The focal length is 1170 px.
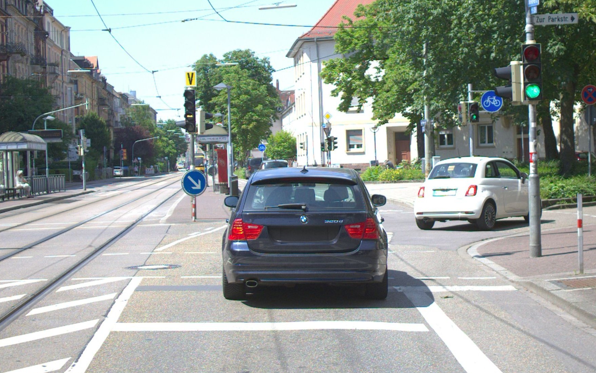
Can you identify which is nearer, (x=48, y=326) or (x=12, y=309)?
(x=48, y=326)

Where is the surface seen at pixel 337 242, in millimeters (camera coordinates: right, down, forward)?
(390, 550, 11555)

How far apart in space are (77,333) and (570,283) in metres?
5.79

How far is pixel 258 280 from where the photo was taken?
11398mm

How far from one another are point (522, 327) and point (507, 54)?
2542 centimetres

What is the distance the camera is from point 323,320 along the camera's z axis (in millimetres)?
10935

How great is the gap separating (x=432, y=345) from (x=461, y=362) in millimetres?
824

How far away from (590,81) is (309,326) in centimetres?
3251

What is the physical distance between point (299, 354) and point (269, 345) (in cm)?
50

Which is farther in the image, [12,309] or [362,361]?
[12,309]

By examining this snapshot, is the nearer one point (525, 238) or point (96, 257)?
point (96, 257)

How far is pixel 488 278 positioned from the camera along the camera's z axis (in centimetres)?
1497

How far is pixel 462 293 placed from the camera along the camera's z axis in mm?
13125

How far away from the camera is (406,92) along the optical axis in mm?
64928

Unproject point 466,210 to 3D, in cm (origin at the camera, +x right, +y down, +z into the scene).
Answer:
(336, 46, 2318)

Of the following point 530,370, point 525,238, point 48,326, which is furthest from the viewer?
point 525,238

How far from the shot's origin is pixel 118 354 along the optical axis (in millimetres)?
9162

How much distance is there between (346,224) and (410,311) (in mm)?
1084

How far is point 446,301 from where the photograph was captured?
12655 mm

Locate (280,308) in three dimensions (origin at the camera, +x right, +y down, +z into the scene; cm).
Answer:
(-18, 124, 1190)

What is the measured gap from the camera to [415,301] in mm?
12579

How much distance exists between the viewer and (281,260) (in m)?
11.3

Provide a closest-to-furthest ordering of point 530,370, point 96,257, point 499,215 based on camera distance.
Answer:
point 530,370, point 96,257, point 499,215
